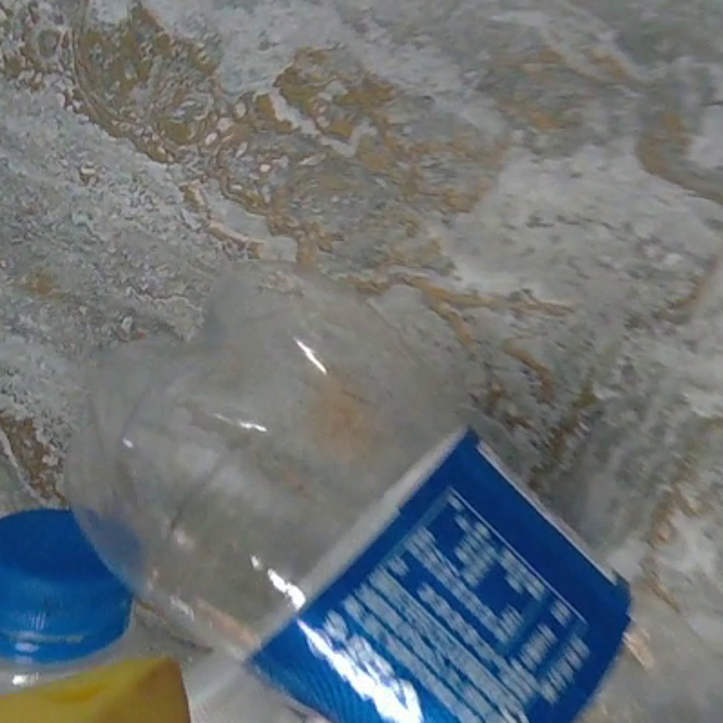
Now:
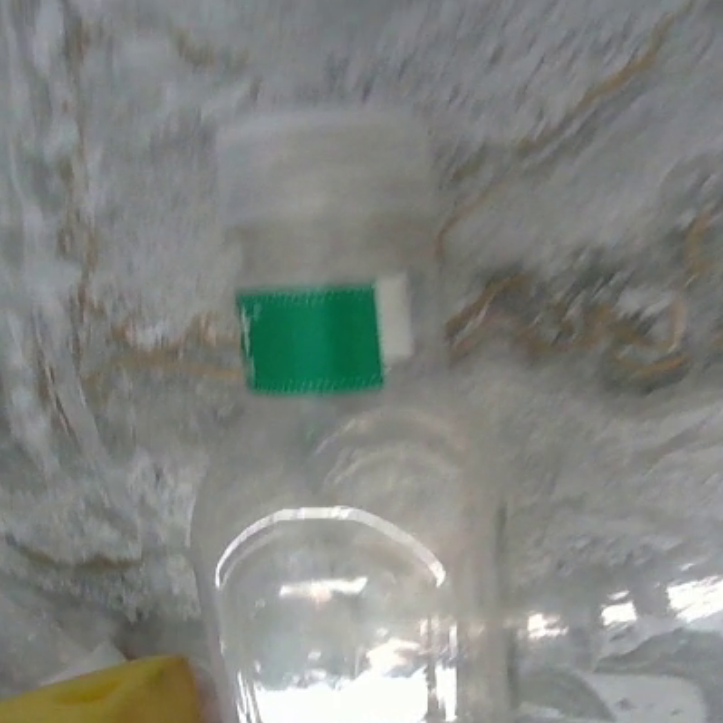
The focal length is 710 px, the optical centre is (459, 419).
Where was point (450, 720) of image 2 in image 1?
out of view
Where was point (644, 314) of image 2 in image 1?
out of view
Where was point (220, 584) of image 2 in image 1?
out of view
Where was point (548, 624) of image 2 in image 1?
out of view
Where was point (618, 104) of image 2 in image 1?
out of view
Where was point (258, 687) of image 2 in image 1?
out of view
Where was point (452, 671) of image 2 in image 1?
out of view
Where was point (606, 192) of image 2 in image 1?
out of view
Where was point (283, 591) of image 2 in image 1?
out of view
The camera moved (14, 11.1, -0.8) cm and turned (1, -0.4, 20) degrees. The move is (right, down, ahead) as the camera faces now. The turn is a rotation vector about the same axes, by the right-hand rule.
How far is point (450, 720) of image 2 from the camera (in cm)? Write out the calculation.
Match in image 1: out of view, so can't triangulate
Depth by eye ~ 19.3 cm
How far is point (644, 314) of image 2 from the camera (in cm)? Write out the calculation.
Match in image 1: out of view, so can't triangulate
Depth by eye ~ 16.1 cm
